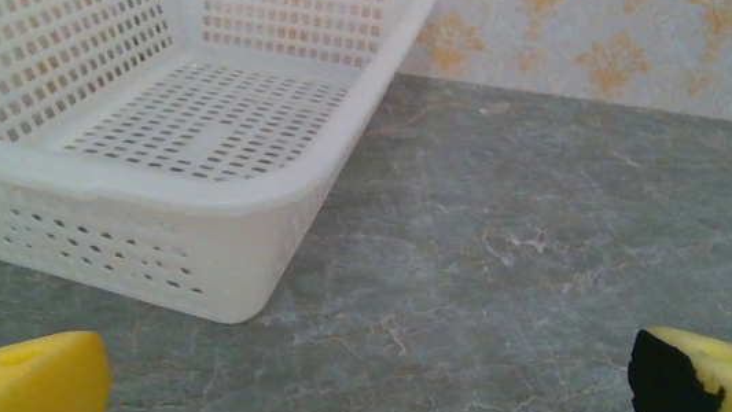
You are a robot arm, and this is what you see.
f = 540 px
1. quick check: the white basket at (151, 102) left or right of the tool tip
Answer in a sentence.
With respect to the fingers, the white basket is located on the left.
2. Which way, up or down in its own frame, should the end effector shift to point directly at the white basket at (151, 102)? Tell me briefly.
Move down.
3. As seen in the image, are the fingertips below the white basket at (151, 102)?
Yes.
